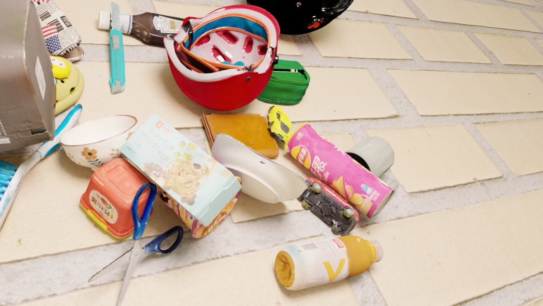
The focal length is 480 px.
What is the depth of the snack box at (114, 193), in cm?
68.7
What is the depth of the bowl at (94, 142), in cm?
73.1
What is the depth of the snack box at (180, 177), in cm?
67.0
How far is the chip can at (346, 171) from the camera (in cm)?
88.7
